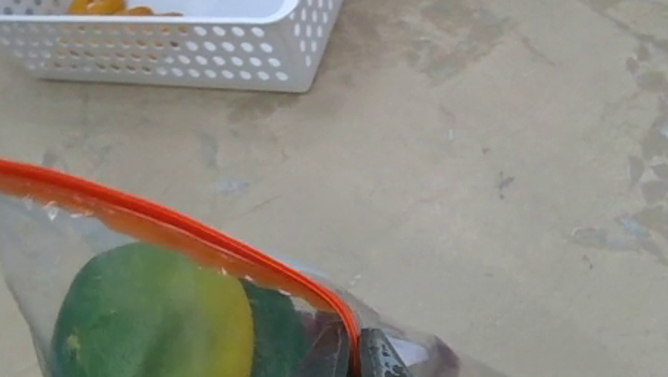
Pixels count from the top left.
Query: Tell me how far into the scene the point at (652,317) sits, measured from the camera. Give it in millimeters. Digits only.
Result: 331
Query: Tell me how far into the scene the point at (248,2) sits, measured from the camera. Give it in millimeters. Digits only.
Result: 553
Query: Tell me how far into the scene the point at (464,165) sits, measured from the camera. Give it in millimeters. Digits only.
Result: 413
Query: Tell me how far into the scene the point at (62,125) sits, measured from the camera. Give it in millimeters. Digits only.
Result: 535
Query: Tell me how far into the scene the point at (449,97) sits, measured from the camera. Give it in millimeters. Digits only.
Result: 445
Query: Tell me how far into the scene the point at (455,46) sits, measured from the camera. Give it in millimeters. Digits only.
Result: 469
